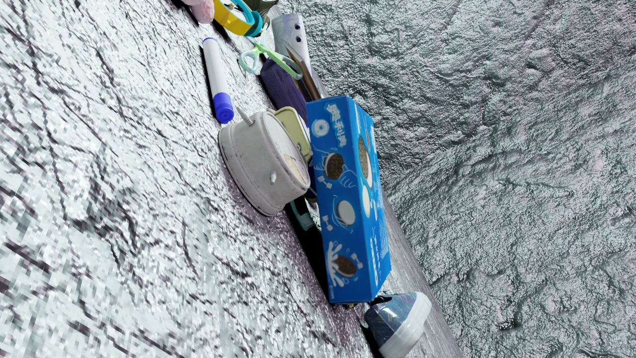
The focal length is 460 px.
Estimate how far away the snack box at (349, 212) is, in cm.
60.4
